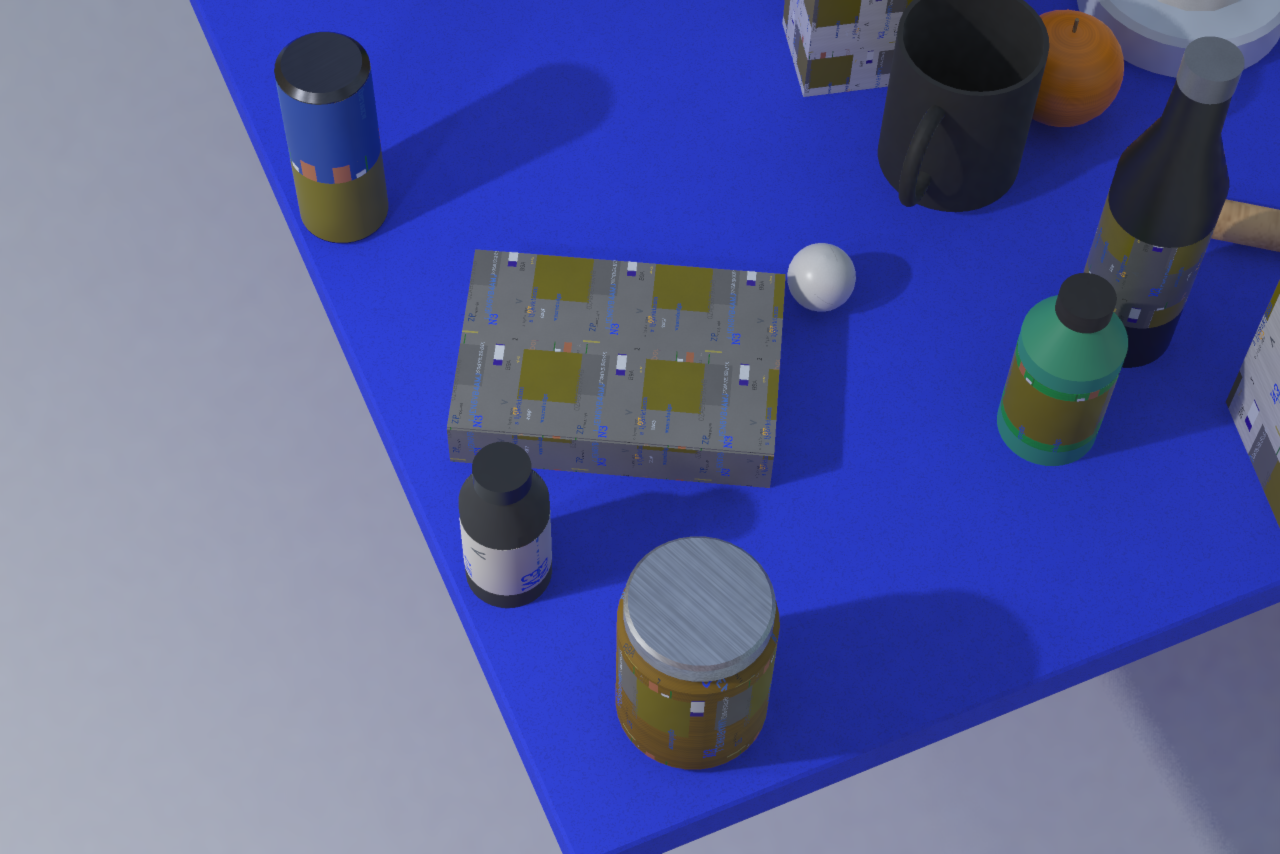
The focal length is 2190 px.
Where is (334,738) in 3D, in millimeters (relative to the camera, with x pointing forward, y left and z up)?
(1836, 256, -261)

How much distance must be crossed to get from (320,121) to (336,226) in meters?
0.095

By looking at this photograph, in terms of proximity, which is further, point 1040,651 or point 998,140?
point 998,140

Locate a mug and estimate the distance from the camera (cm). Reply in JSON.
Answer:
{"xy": [953, 126], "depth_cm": 126.4}

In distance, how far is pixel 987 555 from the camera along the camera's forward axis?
120.2 centimetres

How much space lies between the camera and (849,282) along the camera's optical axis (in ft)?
4.148

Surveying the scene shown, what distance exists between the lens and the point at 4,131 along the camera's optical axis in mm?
2182

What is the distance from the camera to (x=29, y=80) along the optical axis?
7.279 ft

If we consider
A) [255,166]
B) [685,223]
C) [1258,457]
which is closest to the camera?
[1258,457]

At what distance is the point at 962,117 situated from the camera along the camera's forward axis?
1256mm

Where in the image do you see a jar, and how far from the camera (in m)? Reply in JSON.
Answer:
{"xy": [695, 652], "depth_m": 1.038}

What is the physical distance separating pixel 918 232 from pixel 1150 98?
188 mm

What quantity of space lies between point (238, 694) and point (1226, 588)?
0.946 m

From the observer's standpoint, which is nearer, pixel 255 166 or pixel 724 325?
pixel 724 325

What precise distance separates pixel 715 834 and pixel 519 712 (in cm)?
68.6

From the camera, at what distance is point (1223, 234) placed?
1305 mm

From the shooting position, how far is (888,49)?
4.435ft

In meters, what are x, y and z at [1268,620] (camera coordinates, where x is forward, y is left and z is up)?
(1.910, -0.549, -0.169)

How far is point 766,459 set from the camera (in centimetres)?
119.7
